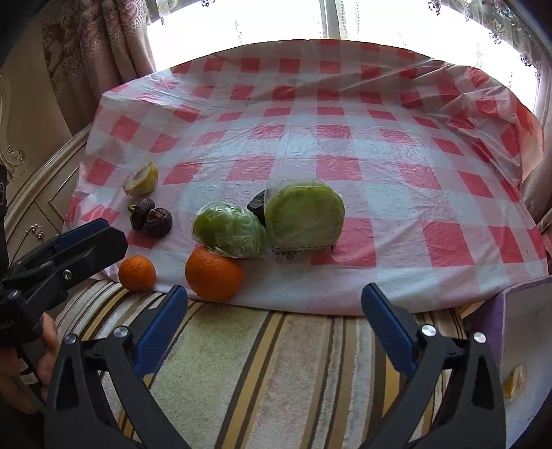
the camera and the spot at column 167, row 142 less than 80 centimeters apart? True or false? True
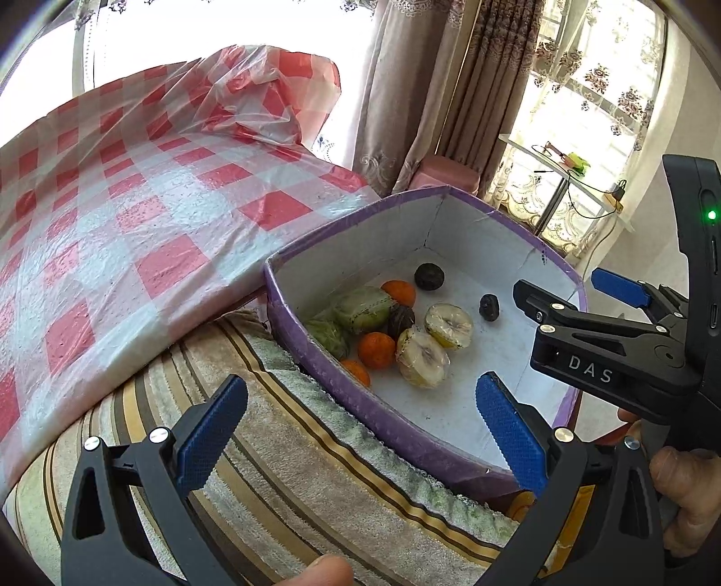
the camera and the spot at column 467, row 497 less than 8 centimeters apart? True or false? False
